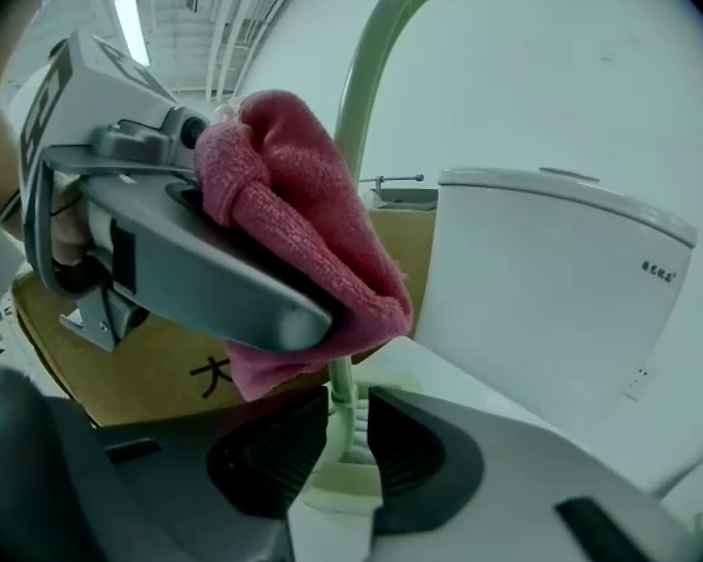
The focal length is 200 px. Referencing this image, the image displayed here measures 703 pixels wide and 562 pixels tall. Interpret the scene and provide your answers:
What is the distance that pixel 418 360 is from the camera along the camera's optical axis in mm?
326

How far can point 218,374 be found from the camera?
27.8 cm

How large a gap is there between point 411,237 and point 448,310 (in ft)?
0.711

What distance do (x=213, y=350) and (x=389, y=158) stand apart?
0.712 metres

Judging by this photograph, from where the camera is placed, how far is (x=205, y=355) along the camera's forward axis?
0.845ft

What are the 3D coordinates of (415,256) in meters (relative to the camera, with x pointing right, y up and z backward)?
(0.170, 0.067, -0.514)

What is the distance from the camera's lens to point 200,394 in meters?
0.261

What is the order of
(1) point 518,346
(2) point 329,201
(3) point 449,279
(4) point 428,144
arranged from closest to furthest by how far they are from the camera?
(2) point 329,201 → (1) point 518,346 → (3) point 449,279 → (4) point 428,144

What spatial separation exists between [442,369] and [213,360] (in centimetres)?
38.8

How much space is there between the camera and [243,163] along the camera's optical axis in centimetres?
6.2

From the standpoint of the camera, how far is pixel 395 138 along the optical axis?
1.840 ft

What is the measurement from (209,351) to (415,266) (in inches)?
20.08

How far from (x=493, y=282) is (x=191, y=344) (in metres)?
0.464

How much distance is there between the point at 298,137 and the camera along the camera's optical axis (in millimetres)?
68

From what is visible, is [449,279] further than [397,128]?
No

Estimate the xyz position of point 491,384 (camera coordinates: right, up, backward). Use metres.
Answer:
(0.235, -0.168, -0.266)

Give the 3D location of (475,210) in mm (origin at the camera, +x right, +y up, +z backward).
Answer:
(181, 105, -257)

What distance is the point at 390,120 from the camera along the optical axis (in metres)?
0.555

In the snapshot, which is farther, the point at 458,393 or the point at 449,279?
the point at 449,279

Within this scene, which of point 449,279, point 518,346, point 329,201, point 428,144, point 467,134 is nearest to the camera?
point 329,201

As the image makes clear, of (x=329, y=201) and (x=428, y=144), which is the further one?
(x=428, y=144)

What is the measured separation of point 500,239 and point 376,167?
0.557 metres

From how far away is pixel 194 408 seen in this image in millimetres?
257
